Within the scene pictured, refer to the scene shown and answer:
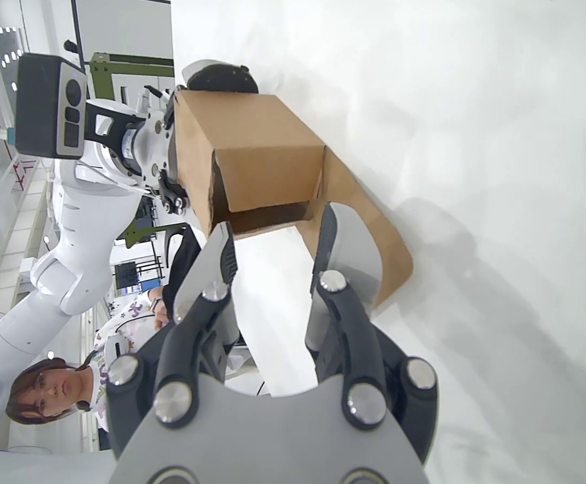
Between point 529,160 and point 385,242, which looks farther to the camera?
point 385,242

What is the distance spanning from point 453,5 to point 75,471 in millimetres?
652

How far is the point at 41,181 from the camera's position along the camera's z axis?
4769 millimetres

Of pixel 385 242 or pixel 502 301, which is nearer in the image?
pixel 502 301

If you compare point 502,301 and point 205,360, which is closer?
point 205,360

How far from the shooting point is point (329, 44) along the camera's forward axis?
14.4 cm

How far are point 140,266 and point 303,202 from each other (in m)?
5.10

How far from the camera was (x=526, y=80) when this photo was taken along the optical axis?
0.08 m

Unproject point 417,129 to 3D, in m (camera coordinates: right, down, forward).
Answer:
(0.058, -0.053, 0.115)

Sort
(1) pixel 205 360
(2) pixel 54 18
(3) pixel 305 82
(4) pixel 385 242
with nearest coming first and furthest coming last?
1. (1) pixel 205 360
2. (4) pixel 385 242
3. (3) pixel 305 82
4. (2) pixel 54 18

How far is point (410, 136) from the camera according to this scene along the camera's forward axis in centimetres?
11.9

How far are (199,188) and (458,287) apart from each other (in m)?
0.16

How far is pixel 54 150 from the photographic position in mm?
160

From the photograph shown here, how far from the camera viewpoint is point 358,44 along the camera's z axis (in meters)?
0.13

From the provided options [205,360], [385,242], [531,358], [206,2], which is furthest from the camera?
[206,2]

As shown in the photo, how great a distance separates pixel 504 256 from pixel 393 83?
9.2cm

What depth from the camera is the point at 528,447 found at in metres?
0.11

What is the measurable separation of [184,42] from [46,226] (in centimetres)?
638.1

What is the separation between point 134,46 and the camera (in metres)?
1.06

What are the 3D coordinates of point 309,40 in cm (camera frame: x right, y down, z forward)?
(1.1, -13.5, 15.7)

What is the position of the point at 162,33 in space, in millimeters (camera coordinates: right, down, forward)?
(-617, -985, 1069)

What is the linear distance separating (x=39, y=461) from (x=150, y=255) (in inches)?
190.31

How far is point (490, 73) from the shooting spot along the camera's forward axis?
8.5 centimetres
